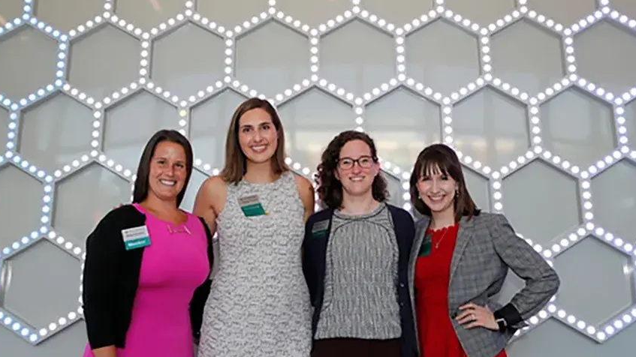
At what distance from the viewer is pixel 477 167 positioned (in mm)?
1595

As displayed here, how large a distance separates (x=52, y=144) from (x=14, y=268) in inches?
15.8

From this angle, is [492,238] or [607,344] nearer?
[492,238]

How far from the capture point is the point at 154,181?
126 centimetres

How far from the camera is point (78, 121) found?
1.65 meters

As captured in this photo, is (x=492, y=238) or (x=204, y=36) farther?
(x=204, y=36)

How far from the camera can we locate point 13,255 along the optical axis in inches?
62.3

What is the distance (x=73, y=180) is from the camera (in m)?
1.62

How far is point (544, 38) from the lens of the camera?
1681 millimetres

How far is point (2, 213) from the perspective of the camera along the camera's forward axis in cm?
161

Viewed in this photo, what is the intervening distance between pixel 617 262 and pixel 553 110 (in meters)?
0.50

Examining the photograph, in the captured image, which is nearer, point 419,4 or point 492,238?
point 492,238

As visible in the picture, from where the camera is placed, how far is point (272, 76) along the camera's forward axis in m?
1.66

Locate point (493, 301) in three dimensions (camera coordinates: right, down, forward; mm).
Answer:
(454, 317, 1324)

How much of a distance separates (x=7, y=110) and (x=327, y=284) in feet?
3.99

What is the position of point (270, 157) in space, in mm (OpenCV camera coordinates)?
(-126, -57, 1362)

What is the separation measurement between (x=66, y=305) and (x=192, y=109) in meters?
0.72

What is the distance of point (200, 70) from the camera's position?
1.67m

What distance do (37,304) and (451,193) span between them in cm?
128

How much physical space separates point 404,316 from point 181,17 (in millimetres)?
1195

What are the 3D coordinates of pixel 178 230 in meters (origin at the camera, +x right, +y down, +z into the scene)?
(-0.34, 0.13, 1.23)
